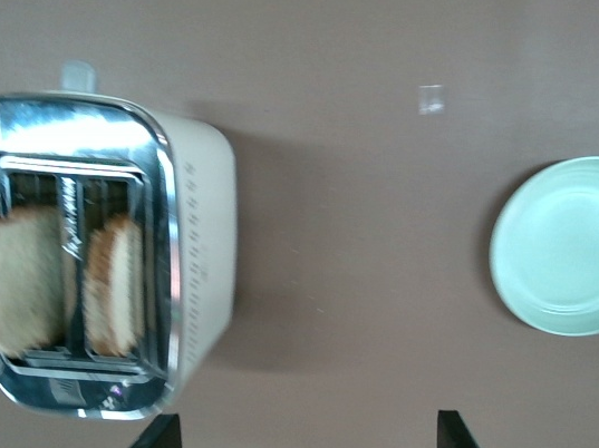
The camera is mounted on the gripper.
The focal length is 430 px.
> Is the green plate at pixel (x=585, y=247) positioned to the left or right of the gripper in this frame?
right
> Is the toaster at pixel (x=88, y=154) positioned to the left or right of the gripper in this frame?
left
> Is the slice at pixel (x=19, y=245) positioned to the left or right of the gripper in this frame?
left
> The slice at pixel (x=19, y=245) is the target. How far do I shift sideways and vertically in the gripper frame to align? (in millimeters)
left 212 millimeters and up 60 millimeters
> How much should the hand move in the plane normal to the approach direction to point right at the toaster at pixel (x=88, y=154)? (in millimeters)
left 163 millimeters and up 122 millimeters
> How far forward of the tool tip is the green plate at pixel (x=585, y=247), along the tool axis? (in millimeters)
324 millimeters
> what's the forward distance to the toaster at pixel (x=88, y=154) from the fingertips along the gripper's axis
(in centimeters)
14.3 centimeters
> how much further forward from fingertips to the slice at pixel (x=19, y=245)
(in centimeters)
13.8 centimeters
